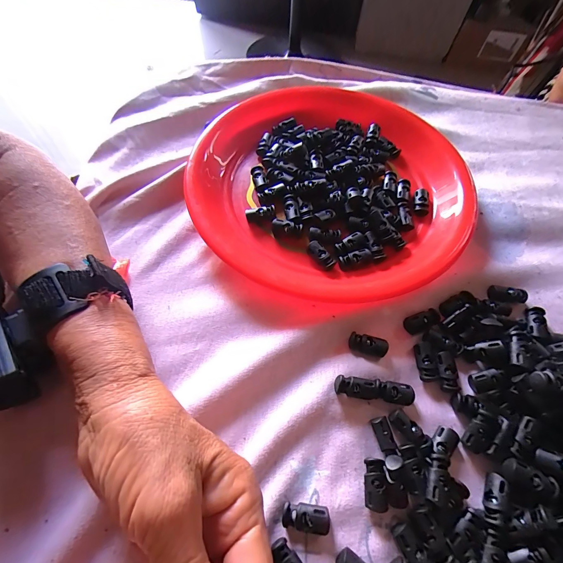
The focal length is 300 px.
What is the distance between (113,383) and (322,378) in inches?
5.19

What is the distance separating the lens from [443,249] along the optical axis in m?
0.244

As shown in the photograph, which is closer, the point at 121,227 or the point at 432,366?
the point at 432,366

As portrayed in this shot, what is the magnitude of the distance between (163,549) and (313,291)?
0.159 m

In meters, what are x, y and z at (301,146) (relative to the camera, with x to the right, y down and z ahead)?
(0.019, -0.134, 0.295)

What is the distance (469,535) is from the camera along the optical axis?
0.173 metres

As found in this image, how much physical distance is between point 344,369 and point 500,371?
0.359ft

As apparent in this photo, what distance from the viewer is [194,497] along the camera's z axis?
0.431 feet

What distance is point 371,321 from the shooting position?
0.233m

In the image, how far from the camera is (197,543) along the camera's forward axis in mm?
126

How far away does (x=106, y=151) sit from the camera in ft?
1.006

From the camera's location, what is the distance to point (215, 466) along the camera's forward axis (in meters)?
0.149

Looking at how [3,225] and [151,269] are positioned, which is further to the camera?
[151,269]

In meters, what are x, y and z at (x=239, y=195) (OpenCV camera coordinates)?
(-0.041, -0.085, 0.296)

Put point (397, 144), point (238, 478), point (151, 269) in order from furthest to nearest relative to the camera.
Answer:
1. point (397, 144)
2. point (151, 269)
3. point (238, 478)

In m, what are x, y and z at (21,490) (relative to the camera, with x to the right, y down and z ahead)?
(-0.156, 0.125, 0.179)

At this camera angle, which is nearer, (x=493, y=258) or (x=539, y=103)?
(x=493, y=258)

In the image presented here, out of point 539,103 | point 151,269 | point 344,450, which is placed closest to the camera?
point 344,450

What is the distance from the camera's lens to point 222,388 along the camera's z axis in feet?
0.666

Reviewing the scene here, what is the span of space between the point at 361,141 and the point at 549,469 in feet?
1.011

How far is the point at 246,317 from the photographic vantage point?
23.5 centimetres

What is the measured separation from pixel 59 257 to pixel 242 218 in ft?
0.473

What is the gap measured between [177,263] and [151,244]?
1.21 inches
